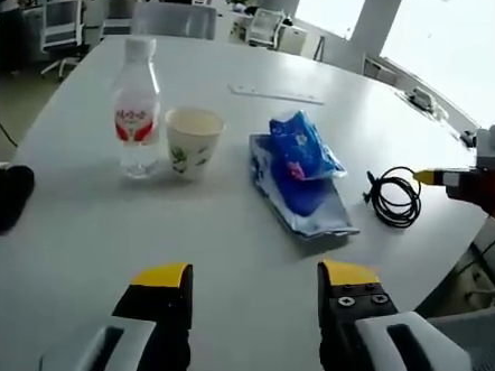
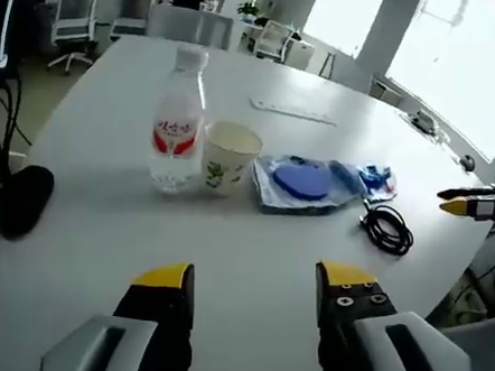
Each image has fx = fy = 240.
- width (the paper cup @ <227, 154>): 60 millimetres
